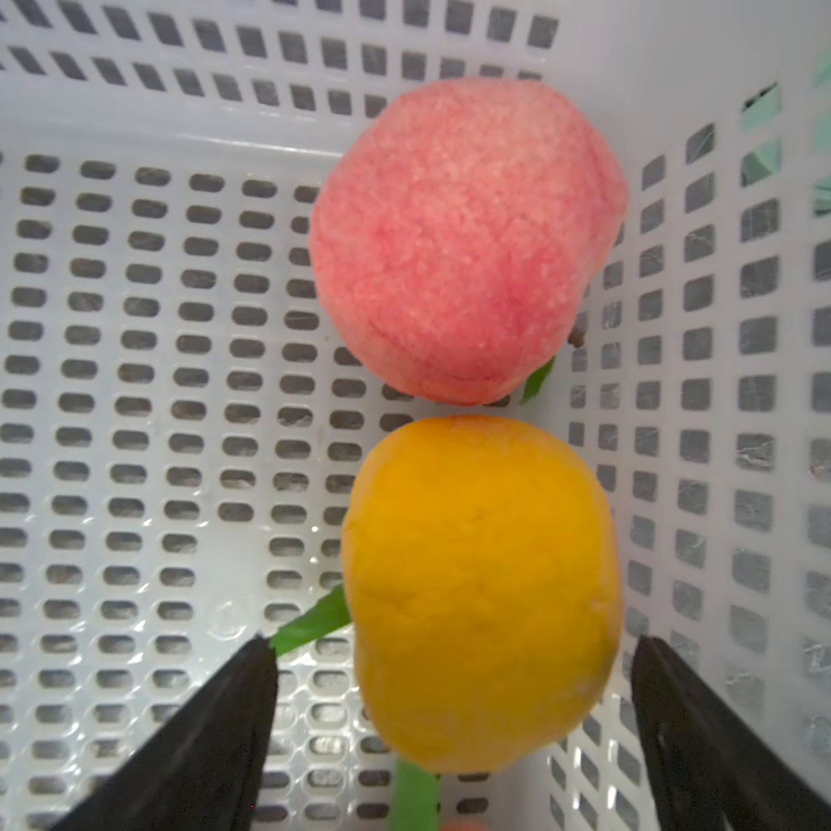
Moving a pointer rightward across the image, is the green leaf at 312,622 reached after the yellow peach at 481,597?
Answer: No.
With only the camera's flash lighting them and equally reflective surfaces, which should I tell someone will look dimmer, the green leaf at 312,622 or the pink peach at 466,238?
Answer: The green leaf.
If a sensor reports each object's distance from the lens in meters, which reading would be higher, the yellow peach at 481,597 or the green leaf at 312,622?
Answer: The green leaf.
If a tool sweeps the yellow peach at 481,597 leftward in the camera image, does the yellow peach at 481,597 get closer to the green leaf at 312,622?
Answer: Yes.
